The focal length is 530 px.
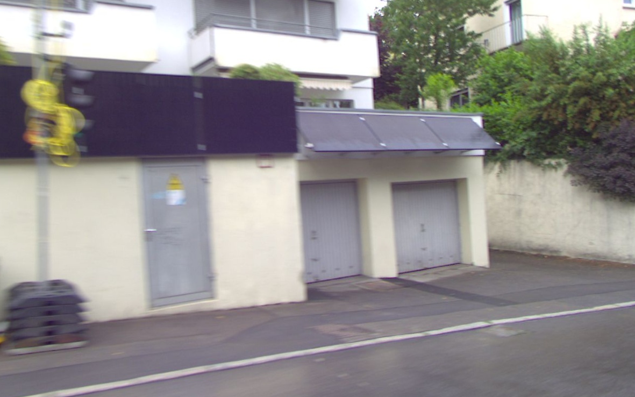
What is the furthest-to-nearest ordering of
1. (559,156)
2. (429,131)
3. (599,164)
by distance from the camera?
1. (559,156)
2. (599,164)
3. (429,131)

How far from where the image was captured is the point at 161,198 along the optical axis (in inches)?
296

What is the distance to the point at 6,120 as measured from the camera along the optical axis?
6.24 m

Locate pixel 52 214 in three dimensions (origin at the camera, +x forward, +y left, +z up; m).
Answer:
(6.60, 3.46, -0.20)

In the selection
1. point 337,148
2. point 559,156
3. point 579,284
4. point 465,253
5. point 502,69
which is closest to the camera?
point 337,148

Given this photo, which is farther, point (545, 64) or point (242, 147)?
point (545, 64)

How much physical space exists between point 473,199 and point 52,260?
9.89 metres

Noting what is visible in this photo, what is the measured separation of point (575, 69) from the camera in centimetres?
1469

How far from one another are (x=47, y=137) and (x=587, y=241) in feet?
45.3

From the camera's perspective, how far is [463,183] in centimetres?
1351

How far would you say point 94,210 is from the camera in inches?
272

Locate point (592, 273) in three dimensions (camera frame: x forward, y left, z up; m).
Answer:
(12.52, -5.91, -1.56)

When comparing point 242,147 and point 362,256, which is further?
point 362,256

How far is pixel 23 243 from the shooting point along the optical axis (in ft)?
20.9

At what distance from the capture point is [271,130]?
27.8 ft

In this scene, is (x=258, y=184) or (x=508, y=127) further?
(x=508, y=127)

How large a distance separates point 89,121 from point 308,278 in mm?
5598

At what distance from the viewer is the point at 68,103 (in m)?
5.93

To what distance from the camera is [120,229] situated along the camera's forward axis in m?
7.11

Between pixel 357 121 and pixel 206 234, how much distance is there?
14.5ft

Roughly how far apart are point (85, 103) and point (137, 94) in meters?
1.26

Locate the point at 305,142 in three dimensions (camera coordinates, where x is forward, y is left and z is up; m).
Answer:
(10.49, 0.27, 1.05)

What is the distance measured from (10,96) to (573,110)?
1338 cm
